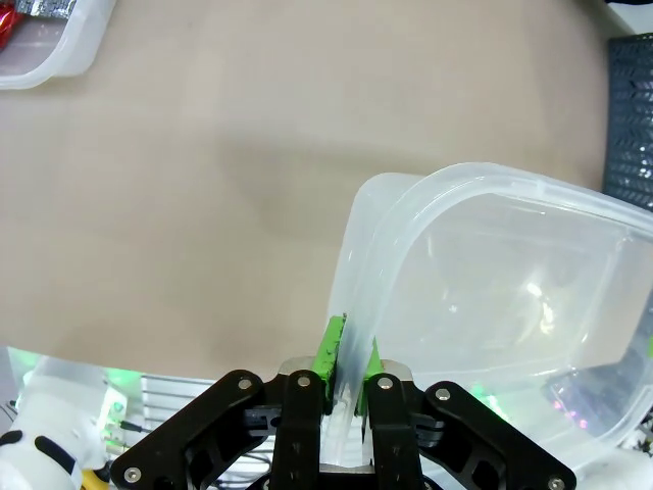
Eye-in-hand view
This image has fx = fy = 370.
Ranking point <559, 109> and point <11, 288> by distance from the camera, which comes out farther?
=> Point <559, 109>
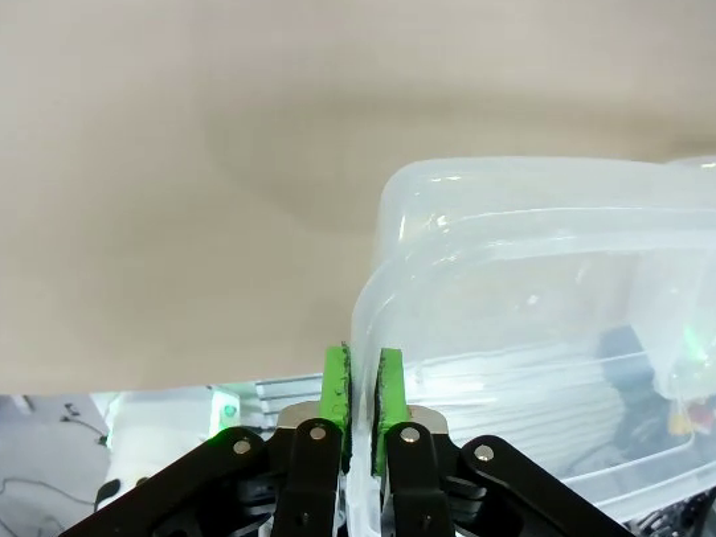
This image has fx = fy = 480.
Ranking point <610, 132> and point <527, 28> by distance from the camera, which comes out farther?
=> Point <610, 132>
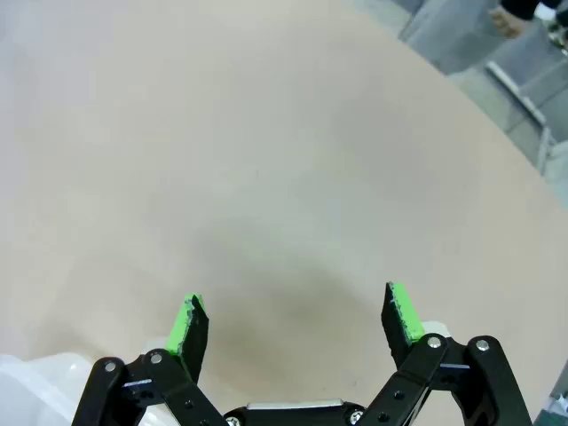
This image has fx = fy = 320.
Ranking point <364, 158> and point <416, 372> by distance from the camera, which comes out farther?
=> Point <364, 158>
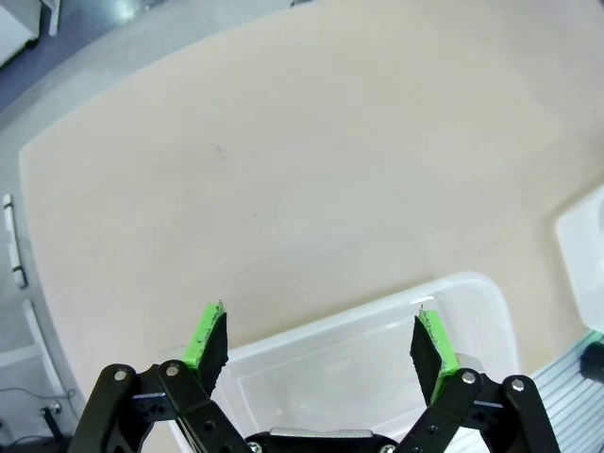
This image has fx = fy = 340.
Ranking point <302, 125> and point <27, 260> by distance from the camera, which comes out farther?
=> Point <27, 260>
